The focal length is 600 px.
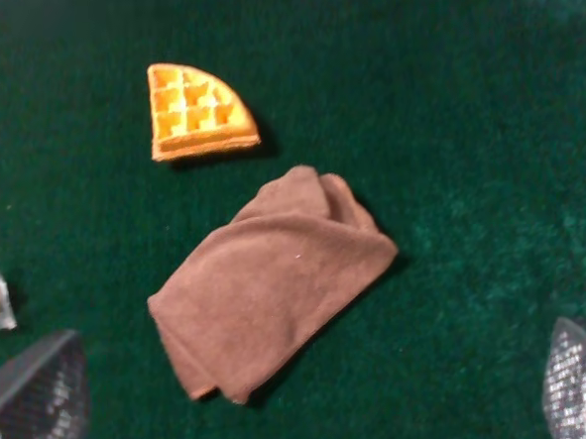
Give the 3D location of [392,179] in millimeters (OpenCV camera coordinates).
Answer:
(78, -31, 477)

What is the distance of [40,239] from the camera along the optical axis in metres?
0.479

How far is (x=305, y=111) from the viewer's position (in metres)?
0.511

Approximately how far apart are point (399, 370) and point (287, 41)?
305mm

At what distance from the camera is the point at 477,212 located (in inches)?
18.09

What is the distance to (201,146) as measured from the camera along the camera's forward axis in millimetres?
478

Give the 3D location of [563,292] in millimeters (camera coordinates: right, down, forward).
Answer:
(191, 52, 429)

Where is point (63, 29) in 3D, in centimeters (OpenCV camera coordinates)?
(-21.4, -17.8, 57.0)

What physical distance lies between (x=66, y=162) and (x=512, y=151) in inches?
14.28

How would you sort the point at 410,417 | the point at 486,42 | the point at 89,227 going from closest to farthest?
the point at 410,417 < the point at 89,227 < the point at 486,42

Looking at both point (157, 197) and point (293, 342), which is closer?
point (293, 342)

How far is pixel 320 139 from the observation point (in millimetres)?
498

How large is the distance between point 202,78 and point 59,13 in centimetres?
19.2

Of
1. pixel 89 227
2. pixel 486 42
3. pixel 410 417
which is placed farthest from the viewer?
pixel 486 42

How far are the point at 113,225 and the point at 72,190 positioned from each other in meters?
0.049

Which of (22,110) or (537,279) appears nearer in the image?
(537,279)

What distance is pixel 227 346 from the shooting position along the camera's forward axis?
405 mm

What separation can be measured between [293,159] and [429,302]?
0.158m

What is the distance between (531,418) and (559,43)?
1.042 feet

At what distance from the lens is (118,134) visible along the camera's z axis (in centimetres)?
51.6

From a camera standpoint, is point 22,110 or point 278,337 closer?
point 278,337

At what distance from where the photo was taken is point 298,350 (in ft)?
1.398

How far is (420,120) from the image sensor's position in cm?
49.8
